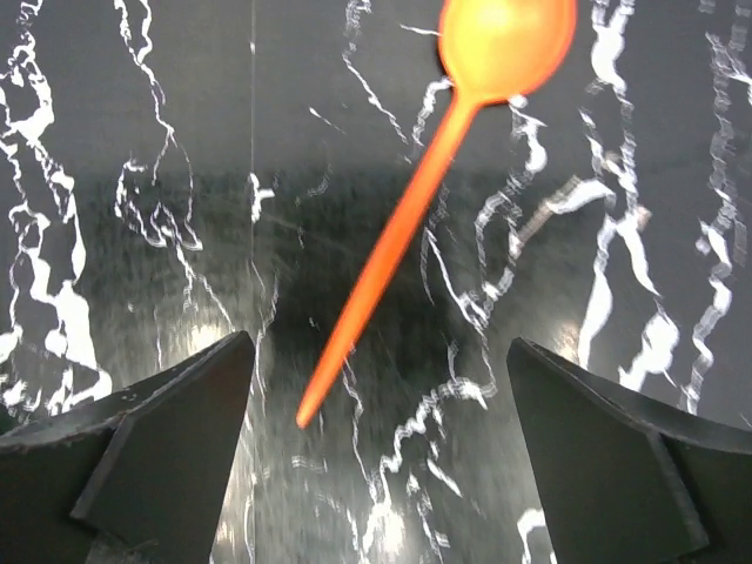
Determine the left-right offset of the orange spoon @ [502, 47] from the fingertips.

right by 4.3 cm

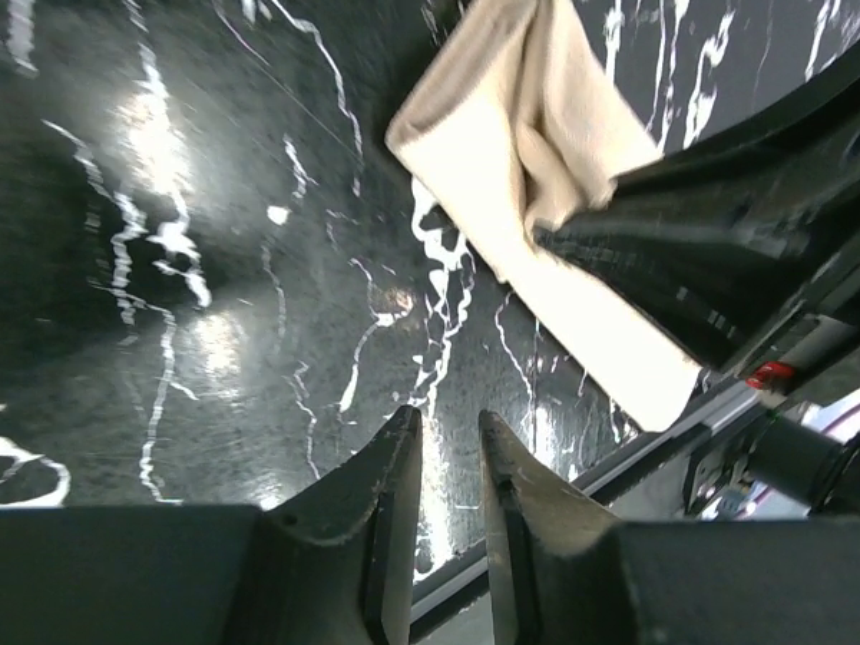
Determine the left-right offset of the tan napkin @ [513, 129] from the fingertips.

right by 1.9 cm

